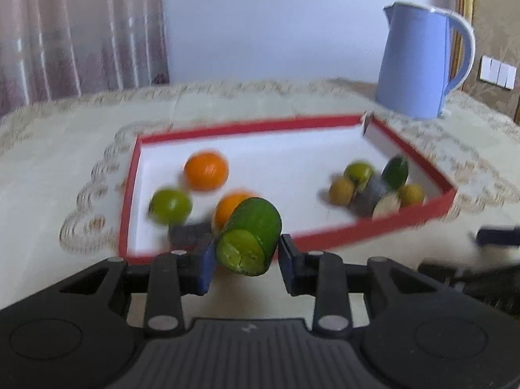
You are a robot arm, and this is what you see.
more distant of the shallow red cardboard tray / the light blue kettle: the light blue kettle
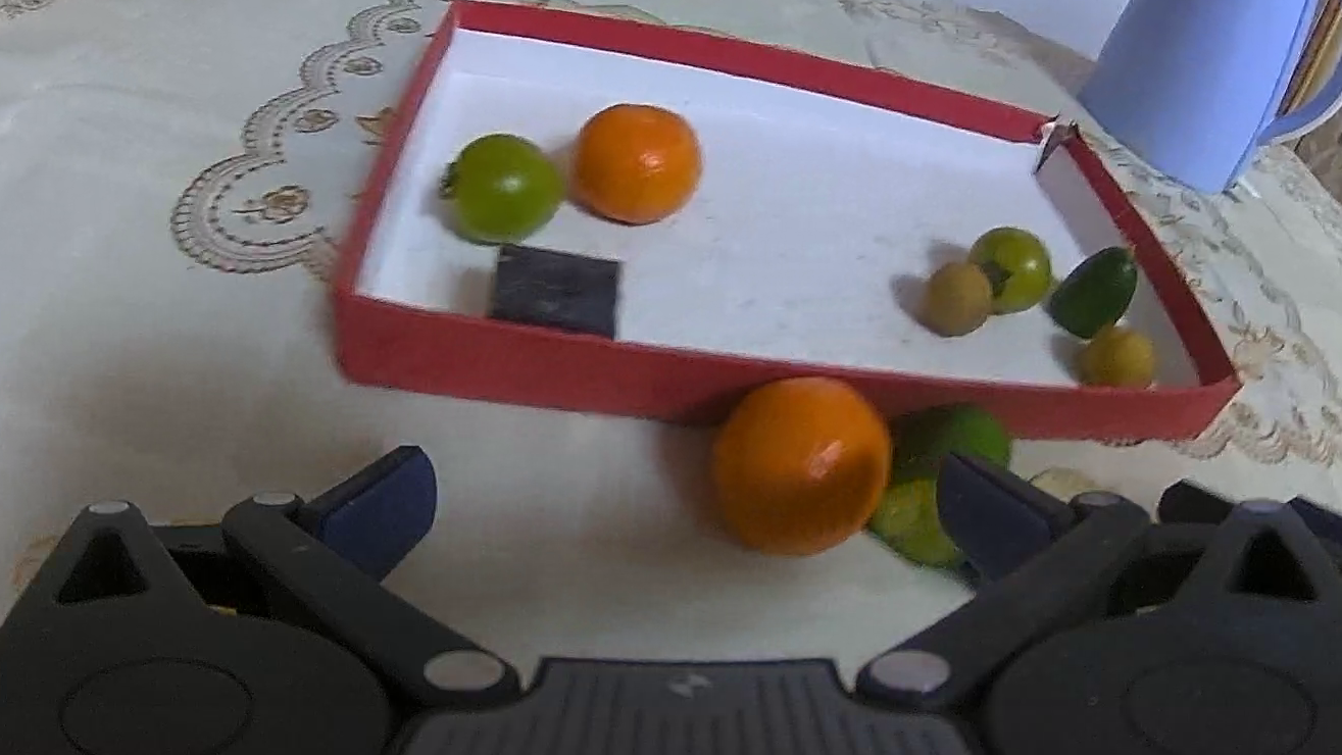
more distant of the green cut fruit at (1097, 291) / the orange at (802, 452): the green cut fruit
